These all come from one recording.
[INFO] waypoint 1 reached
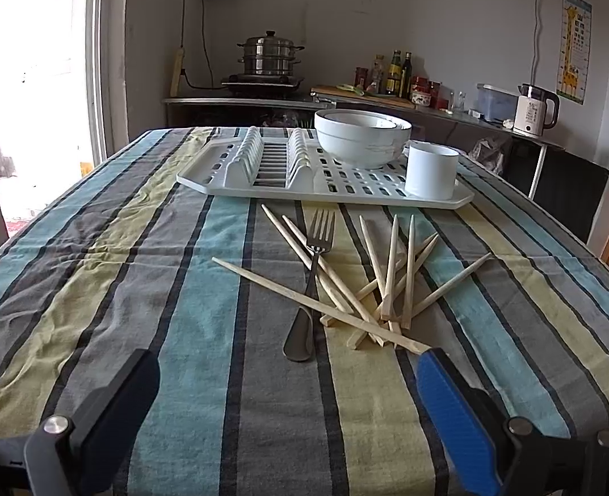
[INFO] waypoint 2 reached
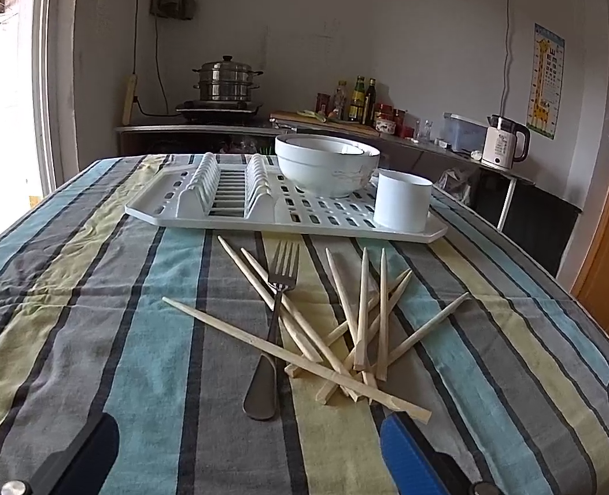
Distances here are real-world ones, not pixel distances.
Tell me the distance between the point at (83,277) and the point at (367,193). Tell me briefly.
Just about 43.8 cm.

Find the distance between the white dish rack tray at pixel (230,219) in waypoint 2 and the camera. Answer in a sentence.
It's roughly 37.2 cm from the lens.

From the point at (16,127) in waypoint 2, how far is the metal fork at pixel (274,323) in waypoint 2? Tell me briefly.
Estimated: 141.3 cm.

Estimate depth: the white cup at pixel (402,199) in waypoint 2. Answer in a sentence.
It's roughly 40.6 cm from the lens.

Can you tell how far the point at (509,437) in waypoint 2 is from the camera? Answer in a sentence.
I'd say 17.3 cm.

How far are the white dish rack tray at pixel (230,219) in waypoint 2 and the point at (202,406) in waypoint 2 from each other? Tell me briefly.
Close to 23.6 cm.

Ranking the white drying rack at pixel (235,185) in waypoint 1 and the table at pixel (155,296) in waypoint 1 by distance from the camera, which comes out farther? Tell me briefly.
Probably the white drying rack.

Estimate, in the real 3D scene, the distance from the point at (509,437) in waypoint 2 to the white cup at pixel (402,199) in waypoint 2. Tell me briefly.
28.7 cm or so.

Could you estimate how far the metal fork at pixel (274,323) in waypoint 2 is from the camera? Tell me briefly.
About 23.8 cm.

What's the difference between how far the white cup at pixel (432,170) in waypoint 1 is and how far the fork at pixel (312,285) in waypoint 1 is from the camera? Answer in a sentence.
The white cup at pixel (432,170) in waypoint 1 is 14.4 cm farther back.

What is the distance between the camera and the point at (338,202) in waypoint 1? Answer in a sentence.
It's 41.7 cm away.

